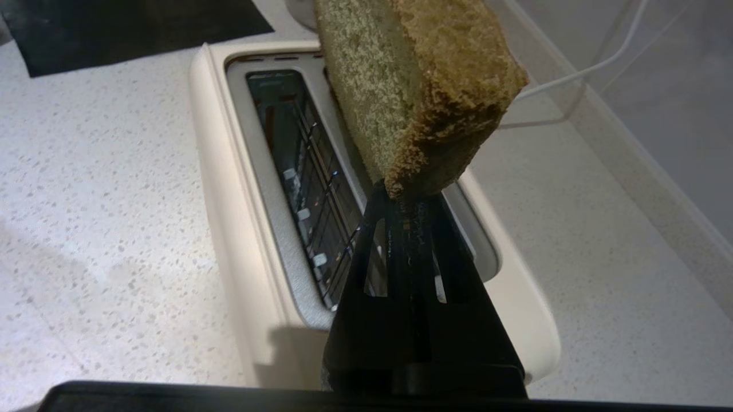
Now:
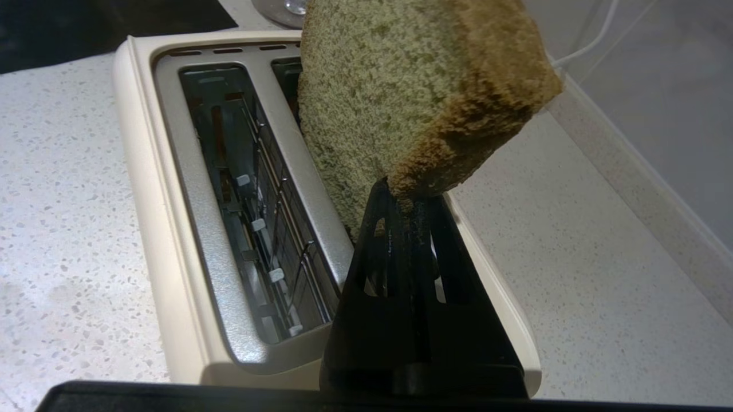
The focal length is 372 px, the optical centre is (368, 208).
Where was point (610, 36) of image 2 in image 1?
[632, 49]
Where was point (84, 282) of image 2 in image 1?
[138, 263]
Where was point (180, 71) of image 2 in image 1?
[246, 75]
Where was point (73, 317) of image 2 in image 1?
[129, 293]
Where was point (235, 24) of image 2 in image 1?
[271, 29]
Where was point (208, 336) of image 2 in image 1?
[283, 298]
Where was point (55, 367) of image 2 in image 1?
[115, 336]
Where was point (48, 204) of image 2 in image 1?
[107, 191]
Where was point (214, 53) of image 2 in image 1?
[275, 60]
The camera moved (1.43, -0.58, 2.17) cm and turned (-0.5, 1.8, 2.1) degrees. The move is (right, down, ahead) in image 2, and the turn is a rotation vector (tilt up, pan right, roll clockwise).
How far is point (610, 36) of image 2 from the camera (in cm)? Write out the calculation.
In image 1: (632, 49)
Lens distortion: small
With the camera's turn undone = (632, 49) rotated by (0.5, -1.8, -2.1) degrees = (610, 39)
Disparity in y = 39 − 36 = 3 px, too small to triangulate
Estimated depth ≈ 43.5 cm
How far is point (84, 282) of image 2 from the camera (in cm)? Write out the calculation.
In image 1: (138, 263)
Lens distortion: small
With the camera's turn undone = (138, 263) rotated by (0.5, -1.8, -2.1) degrees = (124, 270)
Disparity in x = 124 − 84 = 40 px
Pixels from centre = 124 − 368 = -244 px
Depth = (focal length × move right − pixels from centre × move ahead) / disparity = (372 × 1.43 − (-244) × 2.17) / 40 = (531.96 − (-529.48)) / 40 = 1061.44 / 40 = 26.5 cm
